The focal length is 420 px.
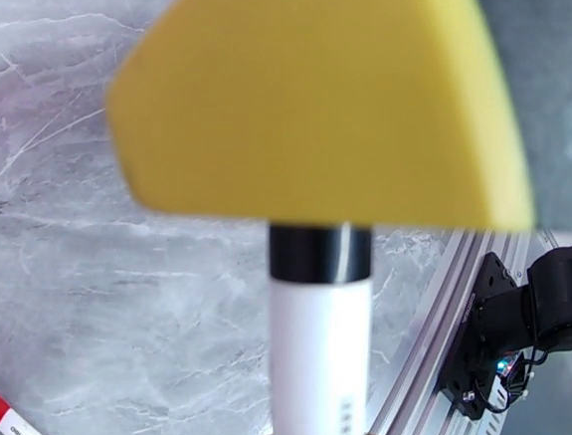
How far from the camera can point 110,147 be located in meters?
0.267

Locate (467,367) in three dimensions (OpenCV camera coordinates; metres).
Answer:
(0.169, 0.140, 0.349)

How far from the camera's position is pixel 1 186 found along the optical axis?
0.215 meters

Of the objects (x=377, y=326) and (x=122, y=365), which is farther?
(x=377, y=326)

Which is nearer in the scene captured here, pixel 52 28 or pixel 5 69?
pixel 5 69

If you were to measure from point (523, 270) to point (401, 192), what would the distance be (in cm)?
57.0

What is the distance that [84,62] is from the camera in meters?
0.279

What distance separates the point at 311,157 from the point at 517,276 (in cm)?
54.6

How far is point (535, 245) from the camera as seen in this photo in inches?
21.62

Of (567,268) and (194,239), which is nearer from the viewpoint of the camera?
(194,239)

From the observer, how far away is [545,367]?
446 mm

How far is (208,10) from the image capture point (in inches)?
1.33

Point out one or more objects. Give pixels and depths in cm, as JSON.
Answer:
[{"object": "white pen barrel", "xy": [318, 398], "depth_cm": 5.8}]

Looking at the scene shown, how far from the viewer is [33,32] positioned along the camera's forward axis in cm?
26.2

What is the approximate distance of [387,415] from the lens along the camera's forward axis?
29.6cm

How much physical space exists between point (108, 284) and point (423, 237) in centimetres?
29.9

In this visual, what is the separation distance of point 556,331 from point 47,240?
393 millimetres

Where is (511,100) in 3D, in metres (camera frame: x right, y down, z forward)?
(0.018, -0.010, 0.030)
